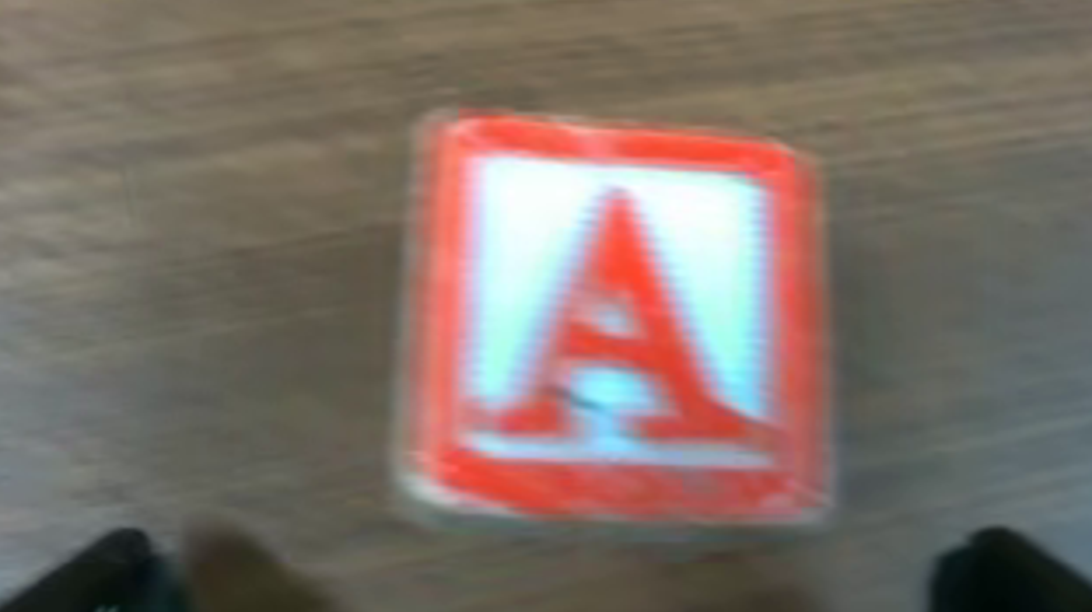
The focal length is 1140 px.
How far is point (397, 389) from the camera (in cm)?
11.1
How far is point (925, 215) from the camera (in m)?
0.126
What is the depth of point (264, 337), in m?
0.111
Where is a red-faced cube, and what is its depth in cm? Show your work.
Location: (614, 396)
Edge pixels: (610, 521), (635, 130)
Apparent size = sqrt((635 - 610)**2 + (521 - 130)**2) = 392 px
True size ~ 3.0 cm
Distance from the camera = focal length * true size / apparent size = 1140 * 3.0 / 392 = 8.7 cm
